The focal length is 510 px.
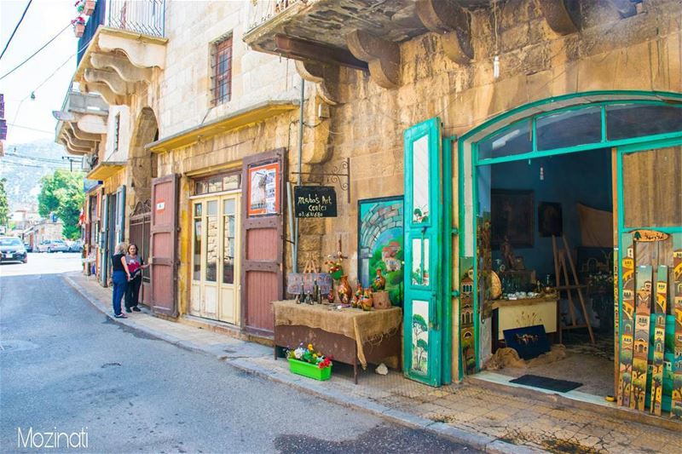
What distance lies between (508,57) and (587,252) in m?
4.71

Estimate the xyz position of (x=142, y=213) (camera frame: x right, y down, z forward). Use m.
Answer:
(-5.14, -0.35, 13.12)

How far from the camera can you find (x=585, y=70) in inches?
185

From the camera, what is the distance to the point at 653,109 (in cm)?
446

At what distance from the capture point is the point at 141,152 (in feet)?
46.7

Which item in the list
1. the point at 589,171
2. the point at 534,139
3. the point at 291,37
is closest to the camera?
the point at 534,139

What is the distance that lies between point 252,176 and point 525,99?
4.71 m

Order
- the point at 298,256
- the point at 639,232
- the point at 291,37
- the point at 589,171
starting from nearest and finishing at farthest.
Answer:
the point at 639,232
the point at 291,37
the point at 298,256
the point at 589,171

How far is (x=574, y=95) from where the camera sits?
15.8ft

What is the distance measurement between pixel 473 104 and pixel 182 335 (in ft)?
21.0

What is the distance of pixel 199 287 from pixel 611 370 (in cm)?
759

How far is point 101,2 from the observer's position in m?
14.2

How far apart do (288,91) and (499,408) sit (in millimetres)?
5523

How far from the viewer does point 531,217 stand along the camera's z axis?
8.29 m

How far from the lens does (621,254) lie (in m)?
4.61

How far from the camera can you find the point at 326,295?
23.0 feet

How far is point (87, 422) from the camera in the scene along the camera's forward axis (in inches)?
187

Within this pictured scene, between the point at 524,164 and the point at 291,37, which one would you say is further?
the point at 524,164

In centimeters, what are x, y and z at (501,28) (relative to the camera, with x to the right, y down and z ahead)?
(174, -215, 547)

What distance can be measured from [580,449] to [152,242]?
9.98 m

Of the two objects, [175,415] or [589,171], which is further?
[589,171]

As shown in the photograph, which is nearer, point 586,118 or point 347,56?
point 586,118

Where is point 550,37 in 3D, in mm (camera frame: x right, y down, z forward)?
(2080, -1881, 5027)
